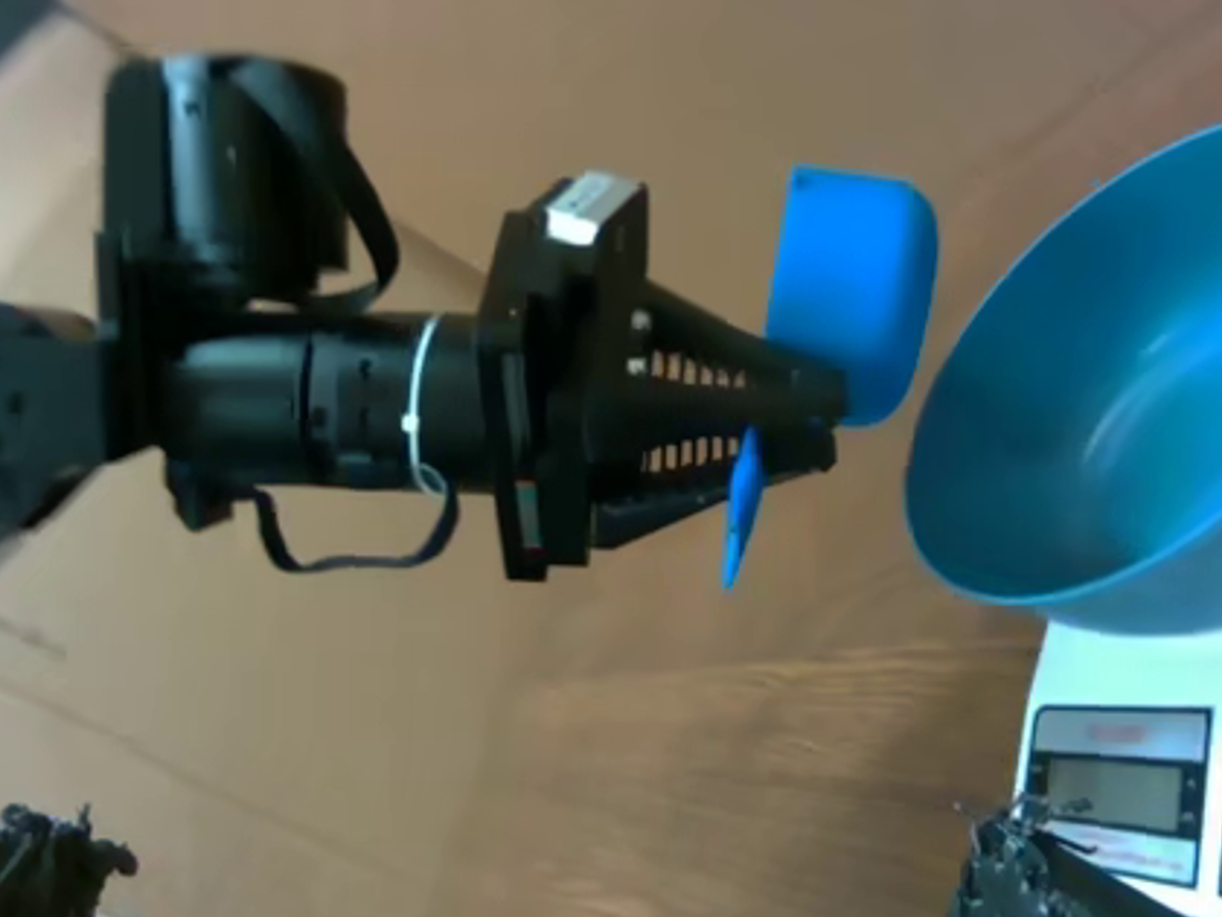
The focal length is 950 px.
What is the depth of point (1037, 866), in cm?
8.2
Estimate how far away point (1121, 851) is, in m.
0.298
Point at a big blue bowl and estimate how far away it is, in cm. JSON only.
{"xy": [1191, 426], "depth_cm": 32.7}
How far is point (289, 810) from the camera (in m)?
0.887
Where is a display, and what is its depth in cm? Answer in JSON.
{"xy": [1133, 790], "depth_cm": 30.1}
